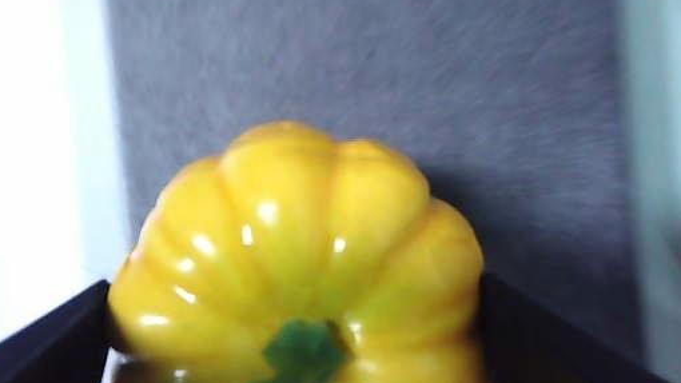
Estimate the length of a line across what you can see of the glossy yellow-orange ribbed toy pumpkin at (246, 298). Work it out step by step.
True size: about 7.0 cm
Edges: (108, 298), (477, 298)
Apparent size = 477 - 108 = 369 px
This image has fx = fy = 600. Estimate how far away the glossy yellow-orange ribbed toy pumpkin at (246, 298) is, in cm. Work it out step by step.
Distance = focal length * true size / apparent size = 600 * 7.0 / 369 = 11.4 cm
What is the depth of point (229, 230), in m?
0.11
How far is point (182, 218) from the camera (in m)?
0.11
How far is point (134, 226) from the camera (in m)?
0.20
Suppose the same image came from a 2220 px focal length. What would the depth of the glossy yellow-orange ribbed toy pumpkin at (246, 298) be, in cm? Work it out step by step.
Distance = focal length * true size / apparent size = 2220 * 7.0 / 369 = 42.1 cm
